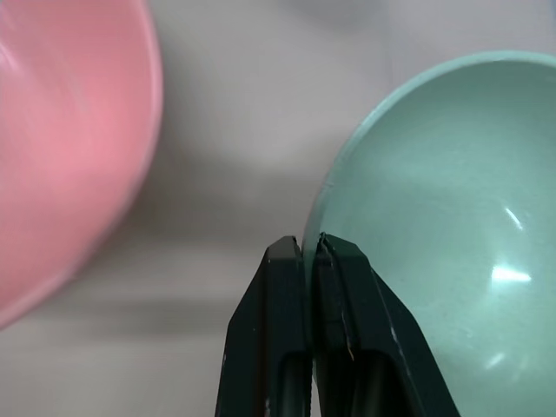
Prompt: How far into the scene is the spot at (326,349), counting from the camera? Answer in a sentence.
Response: Relative to the camera, the spot at (326,349) sits at a depth of 64 millimetres.

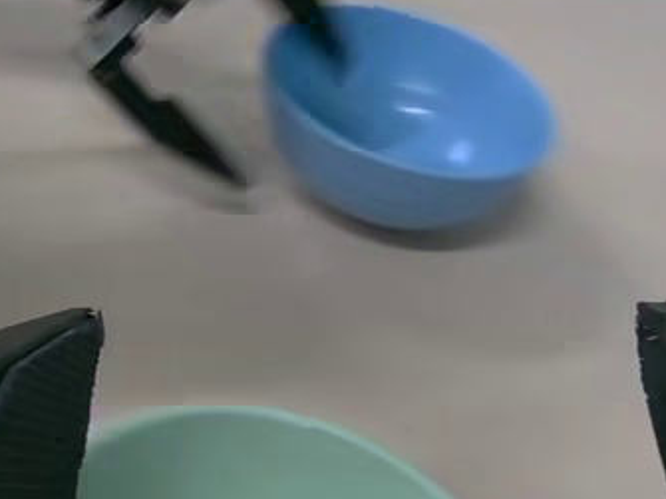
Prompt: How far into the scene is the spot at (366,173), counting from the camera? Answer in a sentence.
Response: Relative to the camera, the spot at (366,173) sits at a depth of 308 millimetres.

